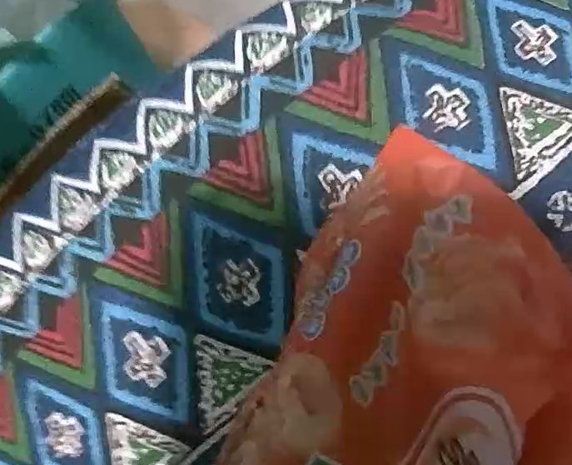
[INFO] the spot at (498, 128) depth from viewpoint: 13.2 cm
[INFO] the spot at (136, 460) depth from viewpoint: 13.2 cm
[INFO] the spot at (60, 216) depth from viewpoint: 15.0 cm
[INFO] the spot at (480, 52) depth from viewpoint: 13.6 cm
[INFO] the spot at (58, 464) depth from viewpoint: 13.5 cm
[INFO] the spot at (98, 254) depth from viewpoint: 14.5 cm
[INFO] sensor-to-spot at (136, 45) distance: 31.0 cm
